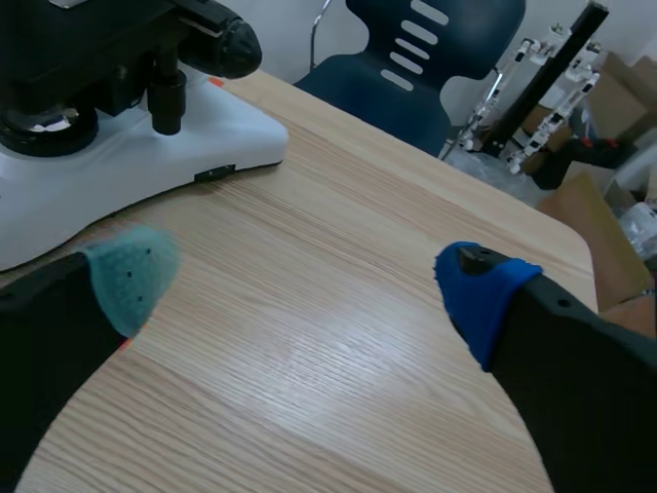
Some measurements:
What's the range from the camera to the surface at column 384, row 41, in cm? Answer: About 118.0 centimetres from the camera.
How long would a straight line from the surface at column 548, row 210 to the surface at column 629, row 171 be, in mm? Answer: Approximately 401 millimetres.
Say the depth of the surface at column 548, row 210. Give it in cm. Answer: About 175.9 centimetres.
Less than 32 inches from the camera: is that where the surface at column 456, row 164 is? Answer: No.
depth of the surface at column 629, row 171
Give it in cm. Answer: I'd estimate 175.3 centimetres.
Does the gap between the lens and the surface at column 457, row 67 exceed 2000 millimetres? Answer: No.
